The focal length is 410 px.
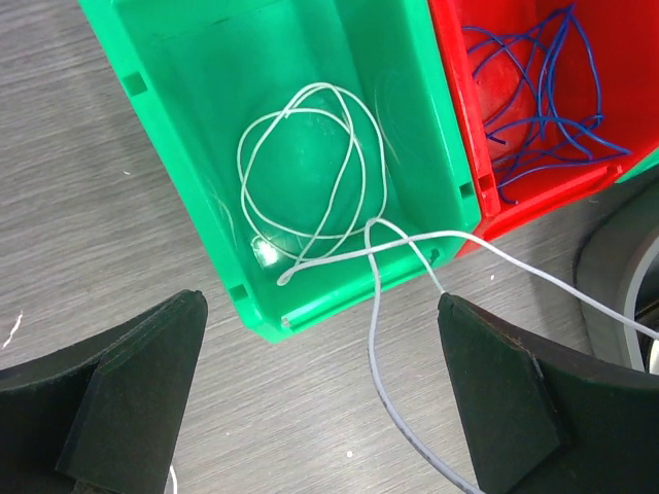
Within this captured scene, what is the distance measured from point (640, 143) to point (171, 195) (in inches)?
10.47

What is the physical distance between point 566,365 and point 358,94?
196 mm

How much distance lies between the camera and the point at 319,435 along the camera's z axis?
0.984 feet

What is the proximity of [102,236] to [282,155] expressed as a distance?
111 millimetres

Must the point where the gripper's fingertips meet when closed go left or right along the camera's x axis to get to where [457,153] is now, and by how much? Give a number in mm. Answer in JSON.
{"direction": "right", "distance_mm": 59}

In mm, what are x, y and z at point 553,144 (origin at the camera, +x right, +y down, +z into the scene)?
(149, -70, 268)

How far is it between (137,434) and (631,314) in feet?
0.931

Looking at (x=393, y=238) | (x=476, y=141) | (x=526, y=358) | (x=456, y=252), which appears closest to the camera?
(x=526, y=358)

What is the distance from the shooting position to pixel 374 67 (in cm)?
20.6

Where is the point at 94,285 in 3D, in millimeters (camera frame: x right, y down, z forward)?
(-137, 21, 232)

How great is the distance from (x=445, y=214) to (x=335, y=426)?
7.38 inches

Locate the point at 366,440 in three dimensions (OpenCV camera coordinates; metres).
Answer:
(0.027, 0.149, 0.312)

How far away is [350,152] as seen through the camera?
24.1 centimetres

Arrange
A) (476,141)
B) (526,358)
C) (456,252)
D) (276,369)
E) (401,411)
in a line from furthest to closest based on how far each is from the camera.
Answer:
(401,411) > (276,369) > (456,252) > (476,141) > (526,358)

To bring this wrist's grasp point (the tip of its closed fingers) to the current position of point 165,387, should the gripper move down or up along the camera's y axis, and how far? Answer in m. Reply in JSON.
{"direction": "down", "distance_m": 0.020}

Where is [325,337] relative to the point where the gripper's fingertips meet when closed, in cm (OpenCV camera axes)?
(0.0, 4.2, 12.8)

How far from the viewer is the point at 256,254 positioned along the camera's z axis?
245 millimetres

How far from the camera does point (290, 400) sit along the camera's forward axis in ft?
0.937

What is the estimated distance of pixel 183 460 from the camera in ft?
0.915

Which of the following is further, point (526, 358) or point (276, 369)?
point (276, 369)

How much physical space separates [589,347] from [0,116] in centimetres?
43.5

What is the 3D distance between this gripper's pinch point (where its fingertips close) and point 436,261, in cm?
10.3

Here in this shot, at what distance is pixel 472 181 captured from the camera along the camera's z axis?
0.600ft

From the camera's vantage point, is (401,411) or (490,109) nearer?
(490,109)

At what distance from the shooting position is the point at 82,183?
216 millimetres

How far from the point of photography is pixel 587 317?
31.0 cm

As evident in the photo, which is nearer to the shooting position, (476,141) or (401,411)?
(476,141)
